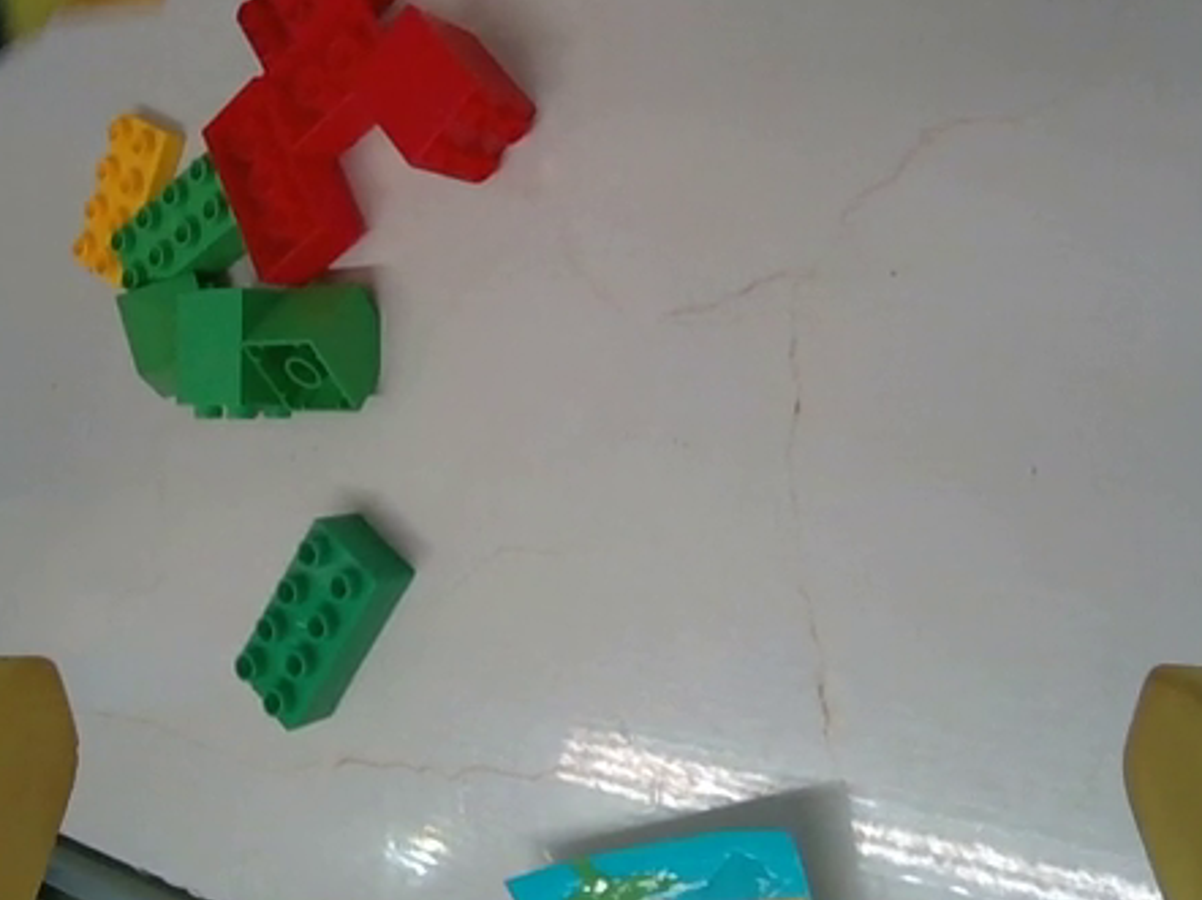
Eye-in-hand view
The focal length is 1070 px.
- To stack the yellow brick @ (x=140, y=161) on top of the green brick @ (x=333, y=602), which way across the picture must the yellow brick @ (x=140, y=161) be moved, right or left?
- Right
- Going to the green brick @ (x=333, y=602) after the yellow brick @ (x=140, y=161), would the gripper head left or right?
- Right
